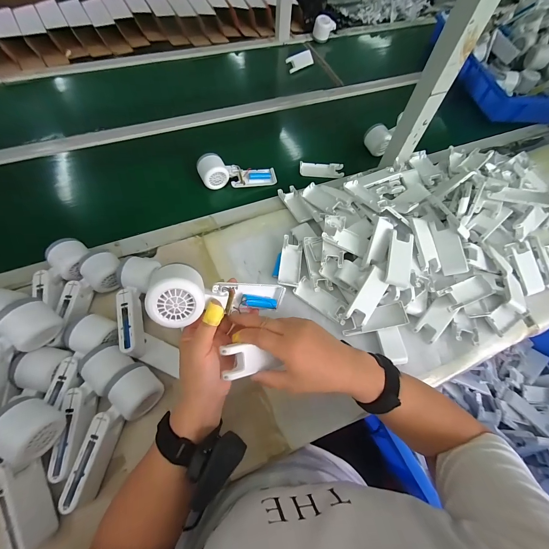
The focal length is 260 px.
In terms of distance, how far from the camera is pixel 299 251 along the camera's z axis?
0.50 m

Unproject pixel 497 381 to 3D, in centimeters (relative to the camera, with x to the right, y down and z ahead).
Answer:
(50.6, 24.3, 59.4)

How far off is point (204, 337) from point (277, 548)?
7.48 inches

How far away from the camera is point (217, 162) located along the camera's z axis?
1.829ft

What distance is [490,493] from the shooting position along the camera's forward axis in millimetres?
234

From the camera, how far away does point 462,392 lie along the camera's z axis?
60.3 cm

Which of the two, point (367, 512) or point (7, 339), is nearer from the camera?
point (367, 512)

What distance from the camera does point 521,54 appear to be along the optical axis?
28.47 inches

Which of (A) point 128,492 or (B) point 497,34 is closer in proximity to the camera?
(A) point 128,492

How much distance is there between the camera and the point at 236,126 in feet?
3.02

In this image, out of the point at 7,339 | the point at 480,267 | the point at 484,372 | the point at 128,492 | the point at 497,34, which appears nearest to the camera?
the point at 128,492

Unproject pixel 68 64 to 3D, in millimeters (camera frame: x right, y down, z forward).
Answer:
(-574, -587, 731)

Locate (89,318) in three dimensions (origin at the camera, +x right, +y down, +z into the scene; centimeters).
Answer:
(-27.9, 6.6, 39.5)

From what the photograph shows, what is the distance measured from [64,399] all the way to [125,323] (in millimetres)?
117

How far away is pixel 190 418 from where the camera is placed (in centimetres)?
28.0

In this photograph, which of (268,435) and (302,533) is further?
(268,435)

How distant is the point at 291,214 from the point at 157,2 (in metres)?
0.85

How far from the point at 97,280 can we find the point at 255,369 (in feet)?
1.04

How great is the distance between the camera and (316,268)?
477 mm

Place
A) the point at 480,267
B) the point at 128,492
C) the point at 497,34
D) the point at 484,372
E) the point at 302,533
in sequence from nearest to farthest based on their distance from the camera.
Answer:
the point at 302,533, the point at 128,492, the point at 480,267, the point at 484,372, the point at 497,34

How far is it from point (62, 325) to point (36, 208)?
736mm

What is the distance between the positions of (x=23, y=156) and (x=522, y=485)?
0.99 metres

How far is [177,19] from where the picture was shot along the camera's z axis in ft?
2.61
